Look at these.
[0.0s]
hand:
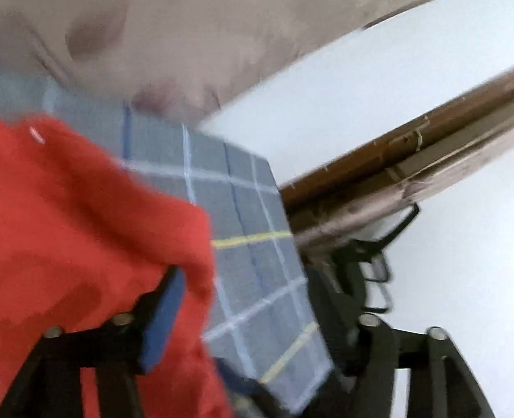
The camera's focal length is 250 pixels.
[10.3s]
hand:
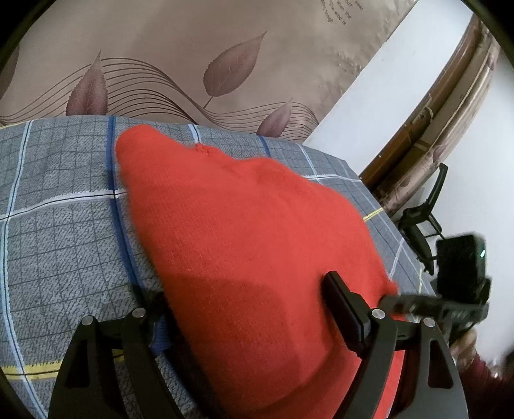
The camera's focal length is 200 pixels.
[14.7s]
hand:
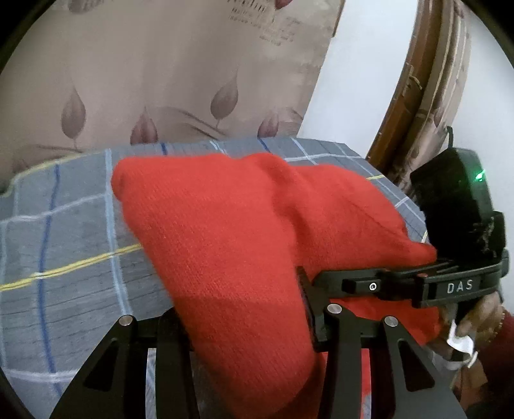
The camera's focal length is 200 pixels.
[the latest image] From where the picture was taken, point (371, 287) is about 9.7 centimeters away.
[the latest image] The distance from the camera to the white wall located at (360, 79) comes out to 44.7 centimeters.
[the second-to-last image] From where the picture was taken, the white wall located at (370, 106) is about 38.2 centimeters away.
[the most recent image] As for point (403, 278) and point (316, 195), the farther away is point (316, 195).
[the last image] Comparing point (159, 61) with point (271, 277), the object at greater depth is point (159, 61).
